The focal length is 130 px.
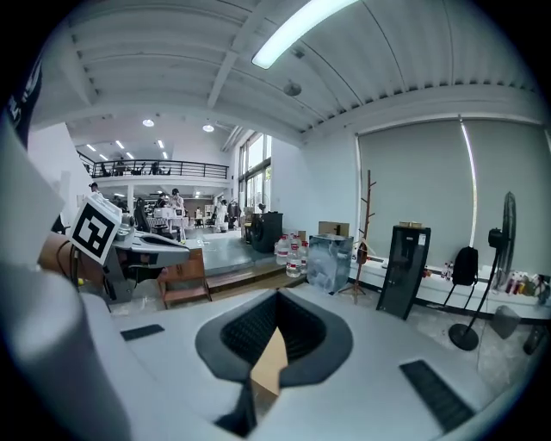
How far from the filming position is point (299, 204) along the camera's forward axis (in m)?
2.96

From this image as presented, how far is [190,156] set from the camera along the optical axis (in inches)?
215.67

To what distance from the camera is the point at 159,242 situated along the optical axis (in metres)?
0.20

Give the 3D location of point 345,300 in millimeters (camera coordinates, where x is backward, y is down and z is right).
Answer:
(-1549, 1080, 964)

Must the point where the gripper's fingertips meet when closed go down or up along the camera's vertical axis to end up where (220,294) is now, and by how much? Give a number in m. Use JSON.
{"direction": "down", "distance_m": 0.908}

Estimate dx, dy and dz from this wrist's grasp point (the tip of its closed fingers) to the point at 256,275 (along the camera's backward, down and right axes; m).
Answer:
(-1.863, 0.769, -0.312)

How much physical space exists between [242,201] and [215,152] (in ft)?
10.80

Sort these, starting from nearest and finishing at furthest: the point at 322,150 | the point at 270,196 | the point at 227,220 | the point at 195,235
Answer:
the point at 322,150
the point at 270,196
the point at 195,235
the point at 227,220

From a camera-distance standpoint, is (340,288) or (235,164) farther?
(235,164)

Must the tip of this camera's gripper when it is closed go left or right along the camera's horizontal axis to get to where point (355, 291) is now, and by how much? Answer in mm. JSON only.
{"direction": "right", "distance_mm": 1110}

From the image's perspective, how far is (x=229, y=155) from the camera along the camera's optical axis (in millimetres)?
6697

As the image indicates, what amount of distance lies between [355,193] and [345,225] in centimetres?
55.6

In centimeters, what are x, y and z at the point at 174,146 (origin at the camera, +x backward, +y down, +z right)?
(-487.0, -378.6, -507.1)

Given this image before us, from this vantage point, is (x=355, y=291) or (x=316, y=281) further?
(x=316, y=281)

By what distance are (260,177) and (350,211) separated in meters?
3.85

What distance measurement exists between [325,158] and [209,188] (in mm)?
6435

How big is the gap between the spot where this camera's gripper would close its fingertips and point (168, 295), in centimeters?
203.9

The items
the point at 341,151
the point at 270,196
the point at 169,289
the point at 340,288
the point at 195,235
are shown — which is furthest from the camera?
the point at 195,235

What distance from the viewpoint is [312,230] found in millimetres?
2681

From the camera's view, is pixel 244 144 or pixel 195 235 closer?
pixel 195 235

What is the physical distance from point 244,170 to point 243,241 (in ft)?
12.35

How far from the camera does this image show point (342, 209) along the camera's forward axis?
213.4 centimetres

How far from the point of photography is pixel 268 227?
2792 mm

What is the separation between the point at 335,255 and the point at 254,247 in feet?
6.55

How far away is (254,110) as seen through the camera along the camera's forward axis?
6.161ft

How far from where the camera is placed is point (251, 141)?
17.704ft

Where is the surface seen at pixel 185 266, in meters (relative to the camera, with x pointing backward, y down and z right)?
(-1.313, 0.511, -1.084)
